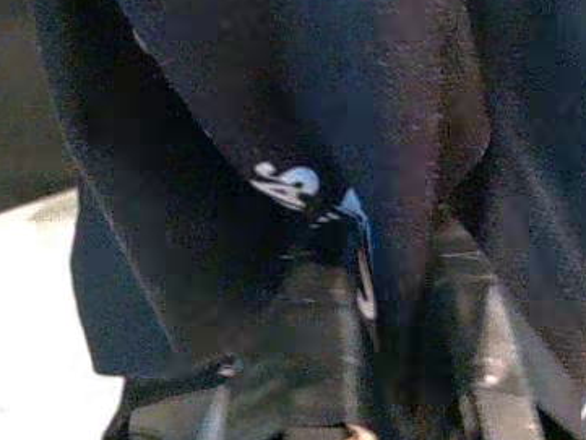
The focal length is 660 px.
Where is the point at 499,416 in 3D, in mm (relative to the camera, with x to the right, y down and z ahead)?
(19, 18, 62)

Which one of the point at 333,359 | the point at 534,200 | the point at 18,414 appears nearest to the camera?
the point at 333,359

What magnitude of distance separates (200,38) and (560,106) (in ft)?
0.172

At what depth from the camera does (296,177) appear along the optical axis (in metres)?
0.105

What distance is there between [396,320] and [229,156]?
44 millimetres

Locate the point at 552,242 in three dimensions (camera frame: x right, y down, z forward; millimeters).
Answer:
(41, 4, 102)

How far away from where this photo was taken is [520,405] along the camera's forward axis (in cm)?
6.2

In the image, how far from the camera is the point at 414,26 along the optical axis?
73mm

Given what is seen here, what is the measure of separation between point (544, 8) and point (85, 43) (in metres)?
0.062

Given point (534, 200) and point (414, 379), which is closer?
point (414, 379)

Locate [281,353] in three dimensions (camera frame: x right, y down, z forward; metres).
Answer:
(-0.001, 0.013, 0.067)

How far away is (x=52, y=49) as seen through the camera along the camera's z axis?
8.6 cm

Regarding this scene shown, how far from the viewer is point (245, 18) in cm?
7.3

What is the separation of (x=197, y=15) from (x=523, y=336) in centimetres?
5.0

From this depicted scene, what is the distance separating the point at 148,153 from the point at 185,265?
0.070 ft

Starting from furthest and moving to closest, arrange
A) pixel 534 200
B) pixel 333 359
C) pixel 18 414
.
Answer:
pixel 18 414 > pixel 534 200 > pixel 333 359

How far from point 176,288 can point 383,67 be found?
0.056m

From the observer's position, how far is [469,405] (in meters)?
0.063

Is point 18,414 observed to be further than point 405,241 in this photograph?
Yes

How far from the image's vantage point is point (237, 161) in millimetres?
109

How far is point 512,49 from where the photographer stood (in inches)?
3.63

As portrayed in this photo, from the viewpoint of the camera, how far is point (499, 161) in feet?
0.339

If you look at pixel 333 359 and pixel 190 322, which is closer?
pixel 333 359
